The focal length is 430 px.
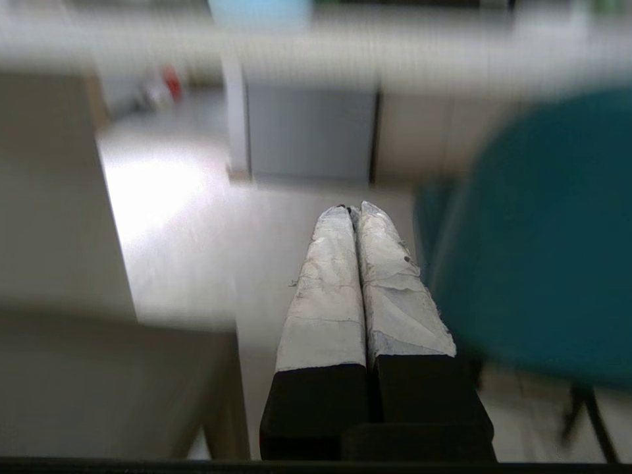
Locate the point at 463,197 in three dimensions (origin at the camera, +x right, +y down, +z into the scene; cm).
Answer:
(13.3, -3.6, 38.9)

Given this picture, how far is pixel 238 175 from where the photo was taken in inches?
90.67

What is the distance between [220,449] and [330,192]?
68.72 inches

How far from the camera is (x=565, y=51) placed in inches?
13.42

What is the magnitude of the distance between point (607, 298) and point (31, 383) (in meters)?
0.487

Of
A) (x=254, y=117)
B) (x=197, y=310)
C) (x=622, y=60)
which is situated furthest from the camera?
(x=254, y=117)

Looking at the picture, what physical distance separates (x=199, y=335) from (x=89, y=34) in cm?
28.4

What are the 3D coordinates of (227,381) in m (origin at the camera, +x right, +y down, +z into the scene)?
(-0.091, 0.148, 0.435)

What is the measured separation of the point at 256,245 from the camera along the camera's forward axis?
66.75 inches

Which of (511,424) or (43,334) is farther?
(511,424)

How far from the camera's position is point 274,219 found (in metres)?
1.893

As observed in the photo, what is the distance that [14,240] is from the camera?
0.799 meters

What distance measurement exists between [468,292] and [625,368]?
0.533 ft

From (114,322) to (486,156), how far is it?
0.375 m

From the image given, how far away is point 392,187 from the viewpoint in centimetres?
224.0

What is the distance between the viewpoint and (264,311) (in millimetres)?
1344

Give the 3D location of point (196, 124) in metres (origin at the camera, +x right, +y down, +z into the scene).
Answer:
(-0.882, -0.826, 3.154)

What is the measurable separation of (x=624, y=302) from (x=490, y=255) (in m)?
0.113

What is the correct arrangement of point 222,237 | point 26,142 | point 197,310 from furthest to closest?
1. point 222,237
2. point 197,310
3. point 26,142

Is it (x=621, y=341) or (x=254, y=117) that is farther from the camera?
(x=254, y=117)

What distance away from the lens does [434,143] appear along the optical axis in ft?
7.209

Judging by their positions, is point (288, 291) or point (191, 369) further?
point (288, 291)

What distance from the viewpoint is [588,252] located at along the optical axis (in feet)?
1.104
